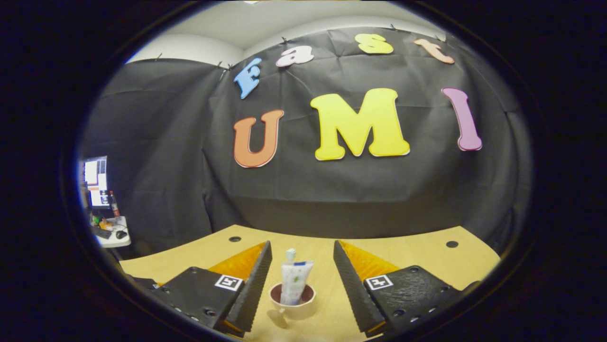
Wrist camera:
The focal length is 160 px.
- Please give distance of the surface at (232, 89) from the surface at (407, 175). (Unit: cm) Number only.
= 114.8
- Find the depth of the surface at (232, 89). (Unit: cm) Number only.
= 79.7
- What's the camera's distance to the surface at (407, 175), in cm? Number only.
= 43.6
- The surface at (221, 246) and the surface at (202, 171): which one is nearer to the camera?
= surface at (221, 246)
